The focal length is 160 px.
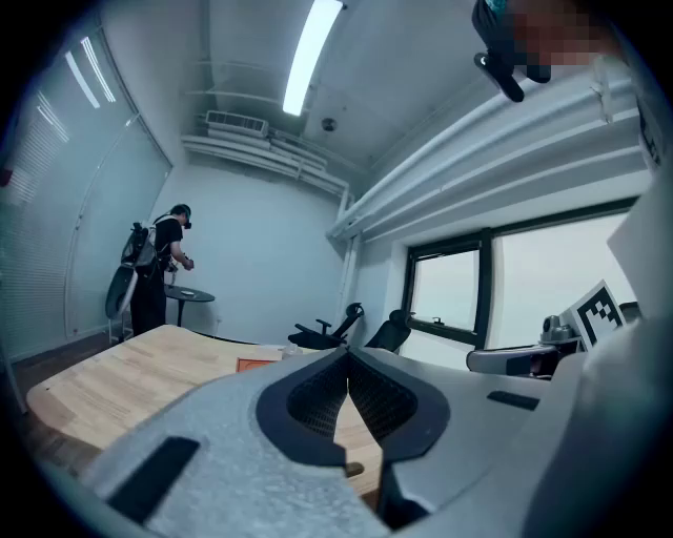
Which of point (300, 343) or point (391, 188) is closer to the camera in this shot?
point (391, 188)

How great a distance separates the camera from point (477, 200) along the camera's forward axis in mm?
939

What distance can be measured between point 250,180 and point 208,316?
2129 millimetres

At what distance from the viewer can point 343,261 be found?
269.4 cm

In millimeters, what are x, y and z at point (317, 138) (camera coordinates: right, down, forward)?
(-366, -1980, 1997)

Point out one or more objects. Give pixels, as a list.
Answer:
- box [257, 364]
- person [162, 266]
- small round table [187, 296]

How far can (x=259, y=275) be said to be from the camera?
2120mm

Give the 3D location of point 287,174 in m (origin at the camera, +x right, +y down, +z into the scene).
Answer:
(-0.816, -1.432, 2.152)

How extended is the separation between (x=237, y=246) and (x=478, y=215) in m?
2.71

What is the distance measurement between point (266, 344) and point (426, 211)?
2644mm

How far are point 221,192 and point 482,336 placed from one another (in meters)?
3.42

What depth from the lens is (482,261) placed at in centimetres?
103.6

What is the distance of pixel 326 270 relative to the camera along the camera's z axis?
2552 mm

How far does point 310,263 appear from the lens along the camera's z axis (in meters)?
2.45

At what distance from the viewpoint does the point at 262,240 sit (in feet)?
7.10

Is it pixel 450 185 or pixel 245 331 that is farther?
pixel 245 331

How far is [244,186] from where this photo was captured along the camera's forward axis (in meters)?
2.07

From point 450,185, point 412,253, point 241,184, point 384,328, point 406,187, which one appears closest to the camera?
point 450,185
